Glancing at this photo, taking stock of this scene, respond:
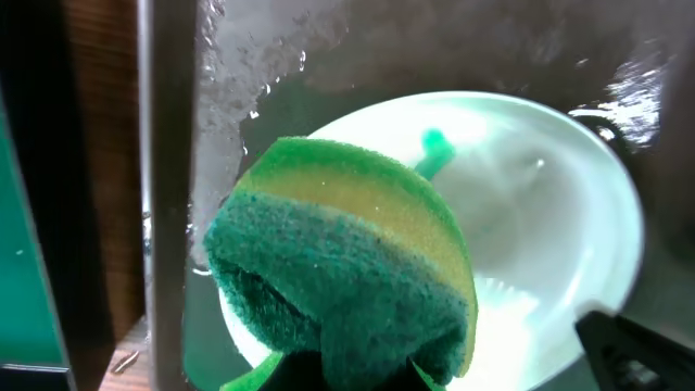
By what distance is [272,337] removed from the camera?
0.082 metres

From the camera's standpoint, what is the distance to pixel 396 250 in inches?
2.70

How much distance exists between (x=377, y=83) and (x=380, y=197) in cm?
7.6

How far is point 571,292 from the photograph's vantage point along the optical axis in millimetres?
188

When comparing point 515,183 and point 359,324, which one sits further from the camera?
point 515,183

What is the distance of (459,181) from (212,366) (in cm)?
17.4

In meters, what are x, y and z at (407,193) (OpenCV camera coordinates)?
(0.013, -0.001, 0.079)

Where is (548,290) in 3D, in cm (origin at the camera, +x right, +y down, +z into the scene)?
(10.7, 5.0, 18.7)

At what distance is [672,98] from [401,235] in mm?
152

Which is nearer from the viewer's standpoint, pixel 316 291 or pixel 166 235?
pixel 316 291

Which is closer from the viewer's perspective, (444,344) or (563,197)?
(444,344)

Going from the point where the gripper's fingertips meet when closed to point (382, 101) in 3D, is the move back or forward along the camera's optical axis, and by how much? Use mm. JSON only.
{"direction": "forward", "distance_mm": 45}

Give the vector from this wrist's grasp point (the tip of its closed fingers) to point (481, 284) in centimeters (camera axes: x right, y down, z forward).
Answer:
(7.0, 1.2, 8.7)

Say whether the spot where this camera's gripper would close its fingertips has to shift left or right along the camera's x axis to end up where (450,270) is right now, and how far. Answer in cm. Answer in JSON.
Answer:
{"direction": "right", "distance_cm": 2.2}

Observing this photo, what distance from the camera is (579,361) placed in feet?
0.694

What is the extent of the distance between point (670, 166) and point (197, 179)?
21.2 centimetres

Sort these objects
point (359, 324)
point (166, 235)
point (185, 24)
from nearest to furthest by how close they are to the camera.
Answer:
point (359, 324) < point (185, 24) < point (166, 235)

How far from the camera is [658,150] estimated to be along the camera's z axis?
15.4 cm

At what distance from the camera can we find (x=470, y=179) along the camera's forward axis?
0.153 m

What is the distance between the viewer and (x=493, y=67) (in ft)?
0.447

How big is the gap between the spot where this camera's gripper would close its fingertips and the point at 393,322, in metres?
0.030

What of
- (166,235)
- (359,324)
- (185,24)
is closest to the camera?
(359,324)

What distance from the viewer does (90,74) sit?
131 millimetres

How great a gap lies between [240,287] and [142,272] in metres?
0.122

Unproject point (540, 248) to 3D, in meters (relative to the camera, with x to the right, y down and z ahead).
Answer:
(0.095, 0.026, 0.174)

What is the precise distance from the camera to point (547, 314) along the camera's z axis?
195 millimetres

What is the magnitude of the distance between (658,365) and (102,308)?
0.834ft
